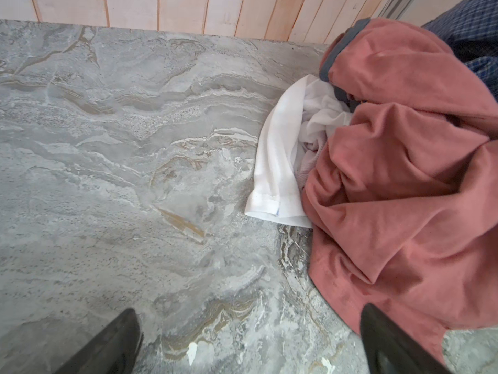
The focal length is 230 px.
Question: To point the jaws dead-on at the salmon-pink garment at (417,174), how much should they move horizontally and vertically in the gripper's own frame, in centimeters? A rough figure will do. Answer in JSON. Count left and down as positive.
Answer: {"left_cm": -14, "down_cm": -1}

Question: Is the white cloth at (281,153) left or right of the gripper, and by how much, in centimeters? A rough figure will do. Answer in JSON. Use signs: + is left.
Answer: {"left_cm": -4}

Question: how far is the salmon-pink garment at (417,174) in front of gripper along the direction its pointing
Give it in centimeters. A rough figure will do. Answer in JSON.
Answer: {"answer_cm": 11}

